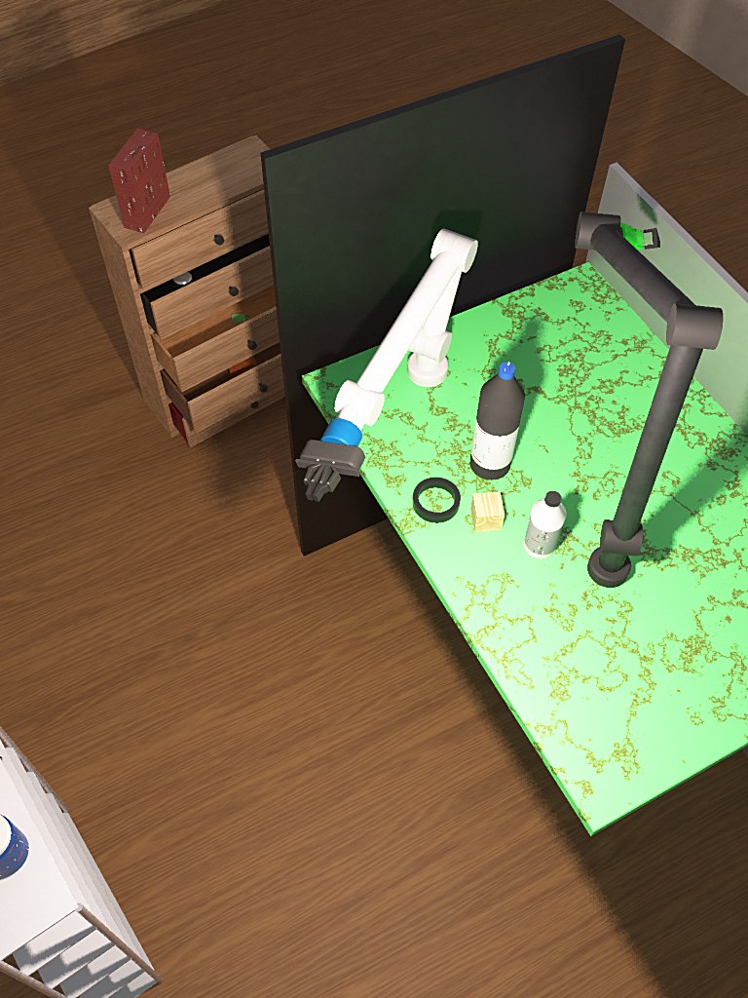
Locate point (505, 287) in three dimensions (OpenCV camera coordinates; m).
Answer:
(0.332, -0.531, 2.557)

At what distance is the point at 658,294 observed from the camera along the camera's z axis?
5.165 feet

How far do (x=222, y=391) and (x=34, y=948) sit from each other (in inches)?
65.85

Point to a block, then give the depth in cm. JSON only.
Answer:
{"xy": [487, 511], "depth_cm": 204.2}

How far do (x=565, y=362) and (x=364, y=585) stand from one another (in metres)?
1.039

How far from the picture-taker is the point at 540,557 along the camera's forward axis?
2.045 metres

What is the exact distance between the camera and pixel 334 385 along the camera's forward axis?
7.508ft

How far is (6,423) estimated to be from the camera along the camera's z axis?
3382 millimetres

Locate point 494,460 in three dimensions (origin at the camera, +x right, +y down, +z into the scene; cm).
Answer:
(24.8, -7.9, 209.0)

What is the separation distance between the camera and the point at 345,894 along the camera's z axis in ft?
8.452

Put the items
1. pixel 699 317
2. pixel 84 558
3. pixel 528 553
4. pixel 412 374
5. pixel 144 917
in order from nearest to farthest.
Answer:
pixel 699 317
pixel 528 553
pixel 412 374
pixel 144 917
pixel 84 558

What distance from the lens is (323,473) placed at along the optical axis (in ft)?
6.261

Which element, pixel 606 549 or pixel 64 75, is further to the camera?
pixel 64 75

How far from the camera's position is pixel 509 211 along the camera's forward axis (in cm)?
233.8

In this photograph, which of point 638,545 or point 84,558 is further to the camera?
point 84,558

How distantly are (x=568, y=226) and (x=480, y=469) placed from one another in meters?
0.746

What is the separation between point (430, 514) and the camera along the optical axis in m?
2.075

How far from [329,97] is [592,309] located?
94.90 inches
